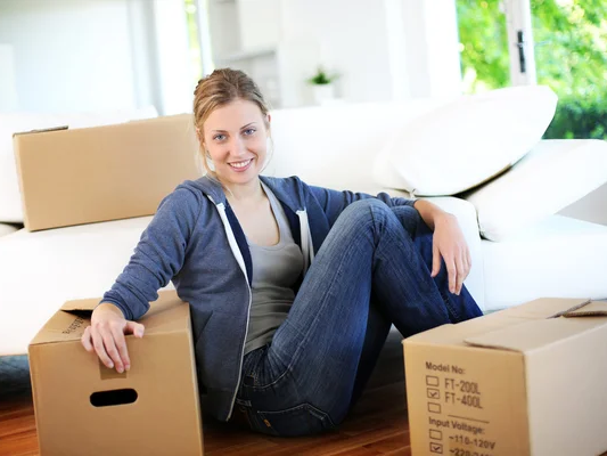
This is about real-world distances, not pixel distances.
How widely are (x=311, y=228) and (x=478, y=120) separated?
22.4 inches

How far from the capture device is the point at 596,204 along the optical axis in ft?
12.5

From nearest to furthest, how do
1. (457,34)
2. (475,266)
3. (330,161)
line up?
(475,266) < (330,161) < (457,34)

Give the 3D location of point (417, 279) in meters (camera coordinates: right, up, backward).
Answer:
(0.21, -0.10, -1.63)

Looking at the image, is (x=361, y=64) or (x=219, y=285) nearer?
(x=219, y=285)

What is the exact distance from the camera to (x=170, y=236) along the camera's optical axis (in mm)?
1585

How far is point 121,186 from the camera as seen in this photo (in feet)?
7.47

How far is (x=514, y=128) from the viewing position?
6.96 feet

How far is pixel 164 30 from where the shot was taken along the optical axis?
7.35m

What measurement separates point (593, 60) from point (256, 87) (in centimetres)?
249

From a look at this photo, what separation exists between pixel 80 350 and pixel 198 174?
95cm

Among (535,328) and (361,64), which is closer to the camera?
(535,328)

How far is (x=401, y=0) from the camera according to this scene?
16.2 ft

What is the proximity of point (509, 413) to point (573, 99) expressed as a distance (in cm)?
300

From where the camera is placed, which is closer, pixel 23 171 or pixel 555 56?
pixel 23 171

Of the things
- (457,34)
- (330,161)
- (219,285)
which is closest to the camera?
(219,285)

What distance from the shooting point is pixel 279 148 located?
2536mm

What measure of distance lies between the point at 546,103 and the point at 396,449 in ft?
3.29

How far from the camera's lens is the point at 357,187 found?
8.09 feet

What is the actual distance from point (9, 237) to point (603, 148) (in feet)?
4.85

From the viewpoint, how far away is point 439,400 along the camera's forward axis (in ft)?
4.48

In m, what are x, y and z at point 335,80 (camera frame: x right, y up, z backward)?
(0.21, 0.95, -5.57)

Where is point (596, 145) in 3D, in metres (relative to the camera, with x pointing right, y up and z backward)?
(0.71, 0.20, -2.10)
